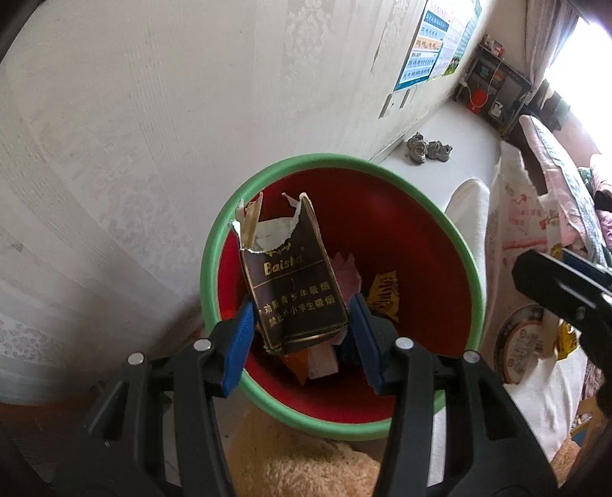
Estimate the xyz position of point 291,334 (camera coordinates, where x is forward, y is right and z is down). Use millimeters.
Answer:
(112, -7, 47)

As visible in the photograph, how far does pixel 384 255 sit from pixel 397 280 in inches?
1.55

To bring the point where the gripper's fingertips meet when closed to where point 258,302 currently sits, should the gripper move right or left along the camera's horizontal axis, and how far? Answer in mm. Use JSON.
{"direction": "left", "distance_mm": 23}

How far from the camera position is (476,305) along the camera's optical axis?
16.5 cm

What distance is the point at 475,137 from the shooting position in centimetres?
136.1

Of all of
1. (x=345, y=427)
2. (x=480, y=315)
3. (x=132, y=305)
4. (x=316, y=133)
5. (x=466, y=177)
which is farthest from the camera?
(x=466, y=177)

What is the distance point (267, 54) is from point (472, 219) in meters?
0.33

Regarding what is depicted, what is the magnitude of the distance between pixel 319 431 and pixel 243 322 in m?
0.09

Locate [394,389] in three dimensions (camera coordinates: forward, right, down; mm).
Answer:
(62, 29, 49)

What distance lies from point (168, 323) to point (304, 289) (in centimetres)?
45.0

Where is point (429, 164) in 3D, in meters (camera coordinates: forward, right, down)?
(1.024, 0.627, -0.383)

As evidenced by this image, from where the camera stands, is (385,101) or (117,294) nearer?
(117,294)

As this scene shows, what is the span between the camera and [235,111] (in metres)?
0.23

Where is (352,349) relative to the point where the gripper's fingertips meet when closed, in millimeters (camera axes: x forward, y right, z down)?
(124, 57, 94)

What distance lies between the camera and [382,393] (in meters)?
0.06

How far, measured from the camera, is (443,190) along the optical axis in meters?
0.95

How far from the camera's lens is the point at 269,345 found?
0.365 feet

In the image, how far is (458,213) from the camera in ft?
1.00

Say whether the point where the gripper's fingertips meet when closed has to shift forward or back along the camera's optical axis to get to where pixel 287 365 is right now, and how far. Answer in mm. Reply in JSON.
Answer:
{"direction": "forward", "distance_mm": 111}

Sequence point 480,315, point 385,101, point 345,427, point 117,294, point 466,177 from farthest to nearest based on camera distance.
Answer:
point 466,177 → point 385,101 → point 117,294 → point 480,315 → point 345,427

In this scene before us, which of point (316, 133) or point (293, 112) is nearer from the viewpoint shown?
point (293, 112)

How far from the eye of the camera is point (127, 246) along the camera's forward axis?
8.93 inches

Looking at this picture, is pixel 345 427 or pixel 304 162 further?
pixel 304 162

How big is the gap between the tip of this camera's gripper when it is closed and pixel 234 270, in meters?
0.09

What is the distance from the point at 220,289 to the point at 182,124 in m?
0.17

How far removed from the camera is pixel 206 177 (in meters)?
0.28

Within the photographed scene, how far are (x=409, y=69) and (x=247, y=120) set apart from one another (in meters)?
0.58
